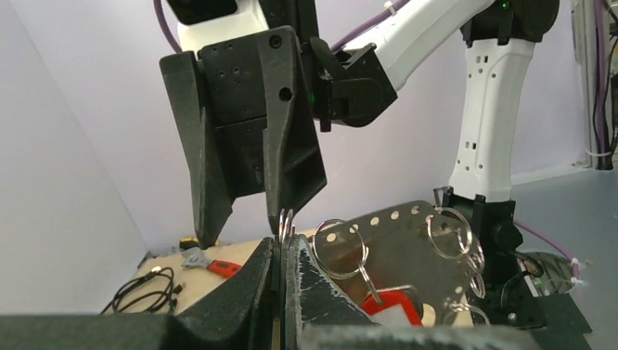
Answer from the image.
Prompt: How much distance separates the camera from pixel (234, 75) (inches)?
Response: That's 9.9 in.

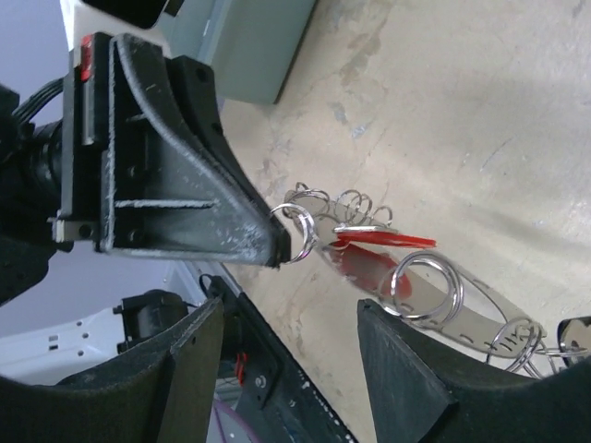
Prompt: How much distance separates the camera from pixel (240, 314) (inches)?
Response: That's 20.5 in.

